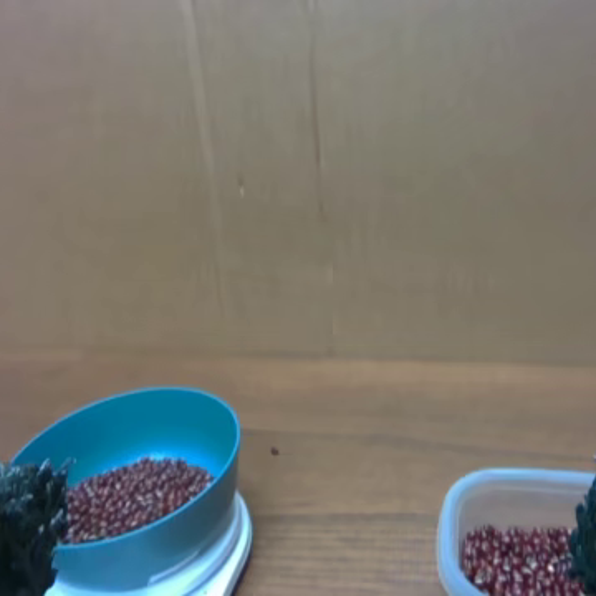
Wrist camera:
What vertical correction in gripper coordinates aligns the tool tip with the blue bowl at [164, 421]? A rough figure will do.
down: 0.22 m

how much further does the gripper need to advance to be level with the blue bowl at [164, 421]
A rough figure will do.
0.30 m

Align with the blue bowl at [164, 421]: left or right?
left

